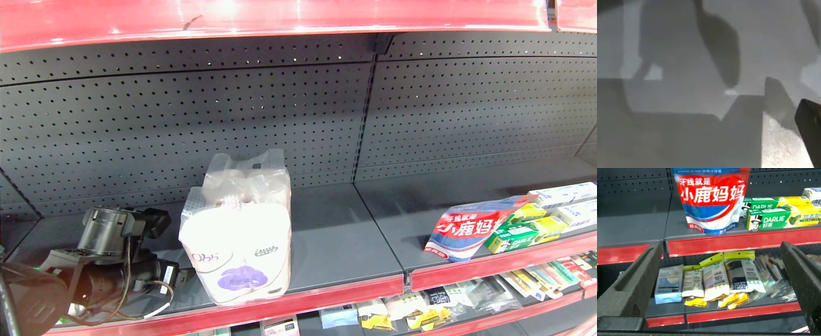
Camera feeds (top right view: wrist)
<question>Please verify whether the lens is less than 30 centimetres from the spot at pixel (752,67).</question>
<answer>yes</answer>
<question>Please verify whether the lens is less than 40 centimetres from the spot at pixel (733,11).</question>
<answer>yes</answer>
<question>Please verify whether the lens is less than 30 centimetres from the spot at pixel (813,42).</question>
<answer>yes</answer>
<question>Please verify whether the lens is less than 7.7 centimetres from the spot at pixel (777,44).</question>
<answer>no</answer>
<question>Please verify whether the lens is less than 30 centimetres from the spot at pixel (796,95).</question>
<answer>yes</answer>
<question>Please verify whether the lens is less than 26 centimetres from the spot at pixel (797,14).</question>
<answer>yes</answer>
